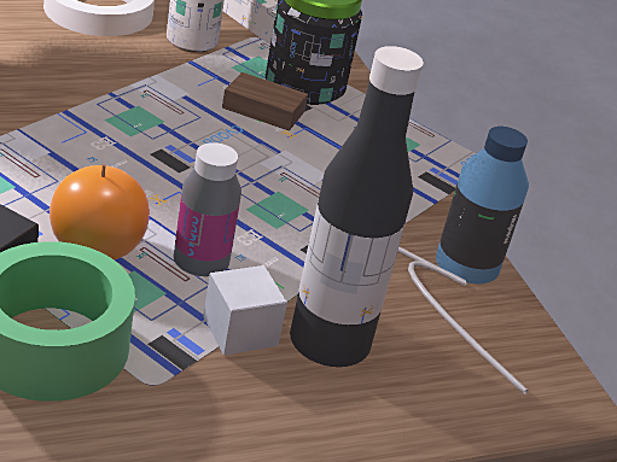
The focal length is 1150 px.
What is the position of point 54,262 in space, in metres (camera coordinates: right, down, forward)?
(-0.173, 0.021, 0.784)

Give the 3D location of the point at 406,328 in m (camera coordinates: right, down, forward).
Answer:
(0.073, 0.073, 0.859)

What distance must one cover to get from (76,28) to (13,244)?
0.38 metres

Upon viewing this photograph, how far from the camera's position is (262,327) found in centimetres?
79.8

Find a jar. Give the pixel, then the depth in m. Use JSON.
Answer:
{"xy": [315, 35], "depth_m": 1.051}

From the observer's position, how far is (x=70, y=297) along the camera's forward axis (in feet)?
2.63

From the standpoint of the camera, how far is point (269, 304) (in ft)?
2.58

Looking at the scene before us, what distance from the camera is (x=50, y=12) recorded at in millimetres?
1149

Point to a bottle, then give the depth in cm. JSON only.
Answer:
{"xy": [208, 211], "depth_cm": 83.0}

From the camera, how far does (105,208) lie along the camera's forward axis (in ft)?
2.68

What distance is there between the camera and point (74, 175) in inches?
32.85

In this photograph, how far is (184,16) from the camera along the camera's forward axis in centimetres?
112.1

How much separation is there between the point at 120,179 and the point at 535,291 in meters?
1.28

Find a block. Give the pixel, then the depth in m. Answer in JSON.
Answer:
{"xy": [265, 100], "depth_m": 1.050}

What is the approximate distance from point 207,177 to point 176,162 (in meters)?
0.17

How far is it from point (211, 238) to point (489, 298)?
0.23 metres

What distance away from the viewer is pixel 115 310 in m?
0.75
